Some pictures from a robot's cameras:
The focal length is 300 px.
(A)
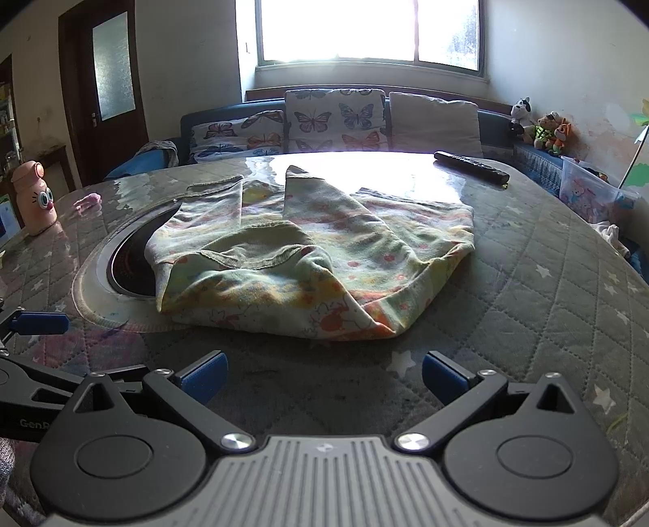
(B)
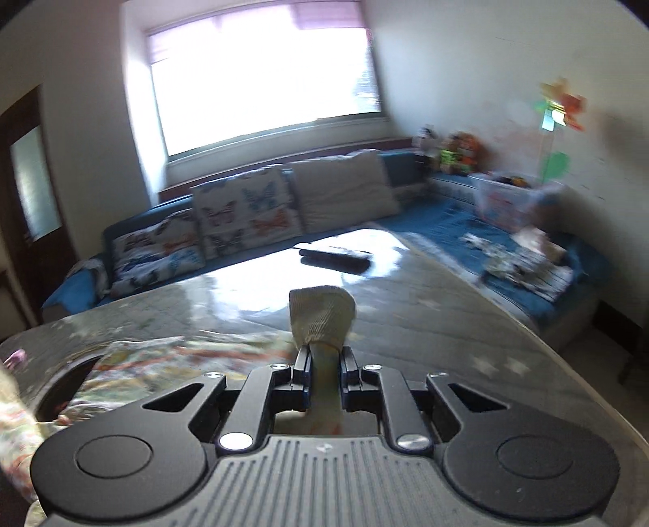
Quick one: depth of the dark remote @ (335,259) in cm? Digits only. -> 55
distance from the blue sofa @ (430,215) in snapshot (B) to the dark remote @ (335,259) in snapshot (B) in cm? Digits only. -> 132
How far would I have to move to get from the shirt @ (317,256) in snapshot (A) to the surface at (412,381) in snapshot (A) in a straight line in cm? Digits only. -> 11
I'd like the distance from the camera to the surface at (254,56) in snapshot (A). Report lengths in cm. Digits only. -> 198
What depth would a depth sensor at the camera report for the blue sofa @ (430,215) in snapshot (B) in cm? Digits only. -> 167
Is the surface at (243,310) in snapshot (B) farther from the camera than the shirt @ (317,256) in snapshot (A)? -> yep
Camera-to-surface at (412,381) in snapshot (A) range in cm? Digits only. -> 17
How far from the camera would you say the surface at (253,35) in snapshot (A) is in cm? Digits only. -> 188
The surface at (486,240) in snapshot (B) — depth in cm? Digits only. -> 121
